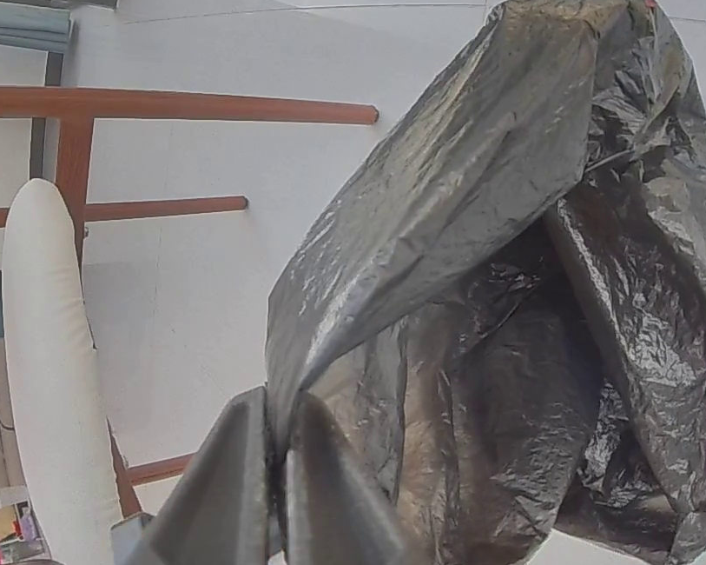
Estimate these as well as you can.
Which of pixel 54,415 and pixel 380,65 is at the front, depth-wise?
Pixel 54,415

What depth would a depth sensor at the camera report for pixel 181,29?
Approximately 91.3 cm

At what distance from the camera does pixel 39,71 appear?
Approximately 182.8 cm

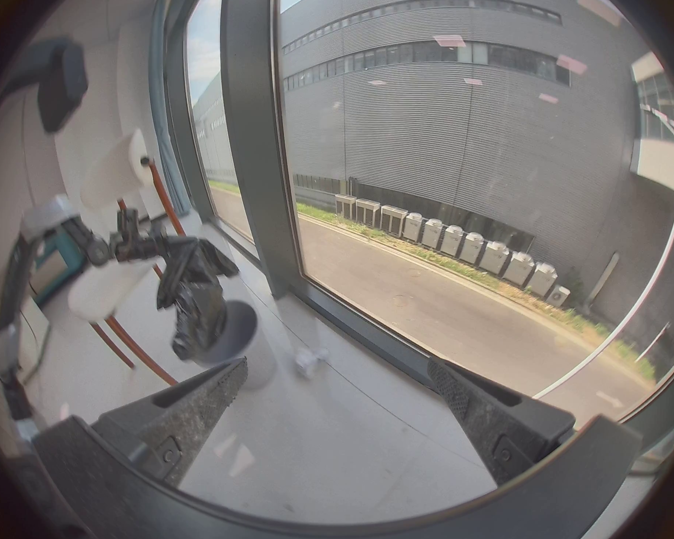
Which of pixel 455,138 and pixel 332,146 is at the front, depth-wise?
Pixel 455,138

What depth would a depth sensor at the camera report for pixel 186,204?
Approximately 190.7 cm

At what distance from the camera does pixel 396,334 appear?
Approximately 63.0 cm

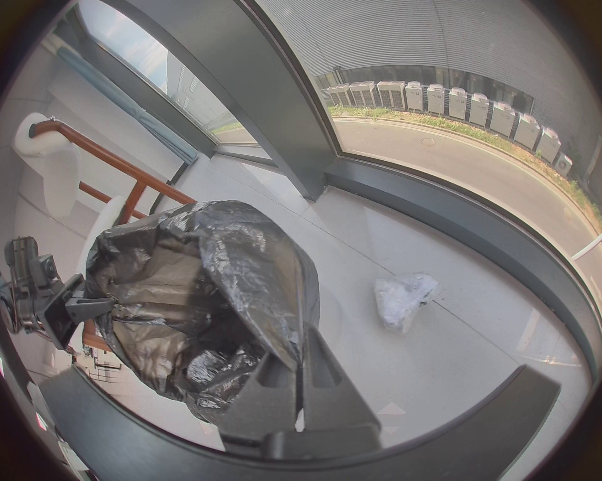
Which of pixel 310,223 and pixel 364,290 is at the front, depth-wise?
Pixel 364,290

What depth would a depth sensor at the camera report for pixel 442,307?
Approximately 23.6 cm

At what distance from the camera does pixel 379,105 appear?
Approximately 23.3 cm

